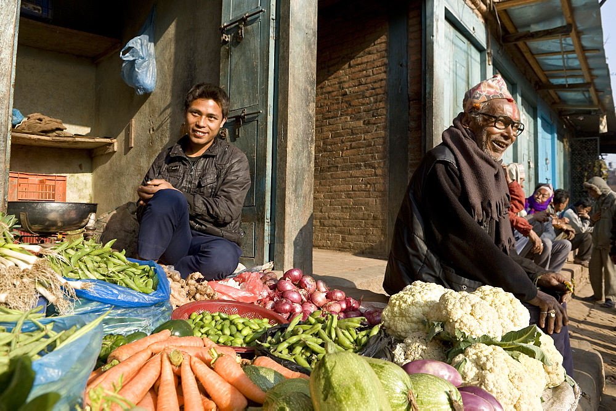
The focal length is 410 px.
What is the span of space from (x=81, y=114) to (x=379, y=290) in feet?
21.0

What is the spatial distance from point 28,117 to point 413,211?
6.27 m

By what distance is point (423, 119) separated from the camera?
20.6 feet

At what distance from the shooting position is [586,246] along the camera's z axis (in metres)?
9.35

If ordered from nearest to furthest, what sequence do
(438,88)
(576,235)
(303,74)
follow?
(303,74) < (438,88) < (576,235)

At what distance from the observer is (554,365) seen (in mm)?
1825

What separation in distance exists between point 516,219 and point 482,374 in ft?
12.1

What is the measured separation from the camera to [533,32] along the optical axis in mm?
8430

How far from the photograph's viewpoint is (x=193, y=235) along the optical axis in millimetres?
3756

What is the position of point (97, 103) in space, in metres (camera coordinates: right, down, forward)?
(-3.99, -1.92, 7.67)

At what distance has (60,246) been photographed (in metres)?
2.31

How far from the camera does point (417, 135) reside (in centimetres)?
639

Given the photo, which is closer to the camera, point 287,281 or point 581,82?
point 287,281

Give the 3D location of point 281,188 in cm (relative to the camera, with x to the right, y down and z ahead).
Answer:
(-27, -17, 424)

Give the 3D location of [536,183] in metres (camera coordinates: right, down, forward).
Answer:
(6.70, -0.63, 11.88)

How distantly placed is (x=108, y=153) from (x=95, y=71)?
6.43ft

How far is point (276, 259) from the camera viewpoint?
4289 mm

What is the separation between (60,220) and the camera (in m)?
4.29

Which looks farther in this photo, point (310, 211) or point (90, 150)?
point (90, 150)

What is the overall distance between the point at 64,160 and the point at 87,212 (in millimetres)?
3335

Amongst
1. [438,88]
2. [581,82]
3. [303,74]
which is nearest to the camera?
[303,74]

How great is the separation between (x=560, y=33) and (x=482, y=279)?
26.0ft
